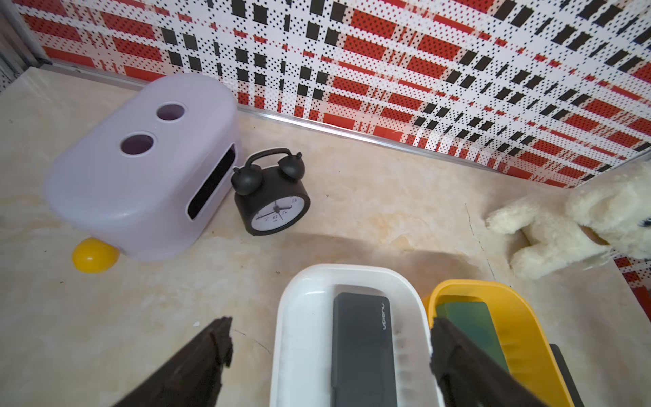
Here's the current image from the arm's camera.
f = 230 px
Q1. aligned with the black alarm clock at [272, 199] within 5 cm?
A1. no

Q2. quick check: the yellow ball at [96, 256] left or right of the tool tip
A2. left

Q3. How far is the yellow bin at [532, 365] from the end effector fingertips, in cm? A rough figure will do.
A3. about 35 cm

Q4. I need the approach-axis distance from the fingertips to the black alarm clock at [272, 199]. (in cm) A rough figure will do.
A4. about 17 cm

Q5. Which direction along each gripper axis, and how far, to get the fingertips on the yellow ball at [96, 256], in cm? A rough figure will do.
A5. 20 cm to the left / 4 cm down / 10 cm forward

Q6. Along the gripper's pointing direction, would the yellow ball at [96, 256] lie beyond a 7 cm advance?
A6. yes

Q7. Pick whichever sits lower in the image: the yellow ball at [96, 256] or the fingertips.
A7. the fingertips

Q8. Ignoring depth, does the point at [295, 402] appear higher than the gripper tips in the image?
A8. no

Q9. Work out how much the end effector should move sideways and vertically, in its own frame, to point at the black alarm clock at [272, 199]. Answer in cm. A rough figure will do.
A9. 6 cm to the left / 3 cm down

